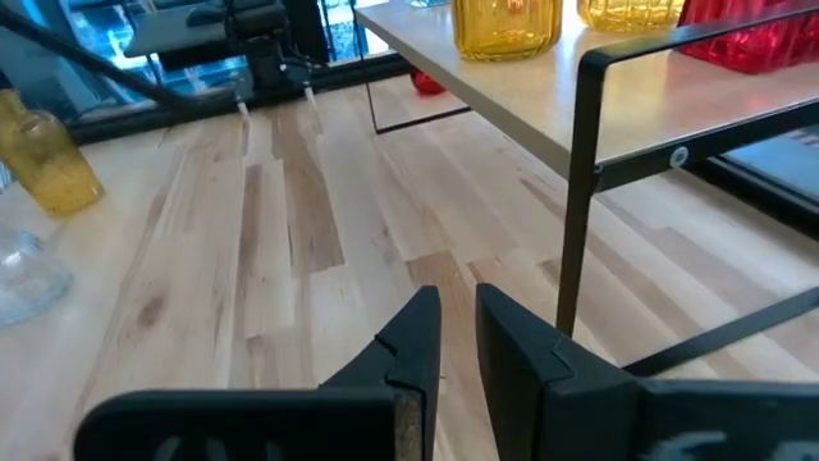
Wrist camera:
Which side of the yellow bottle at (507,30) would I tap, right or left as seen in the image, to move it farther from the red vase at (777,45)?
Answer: right
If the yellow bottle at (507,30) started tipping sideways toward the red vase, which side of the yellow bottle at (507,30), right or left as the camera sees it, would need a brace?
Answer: right
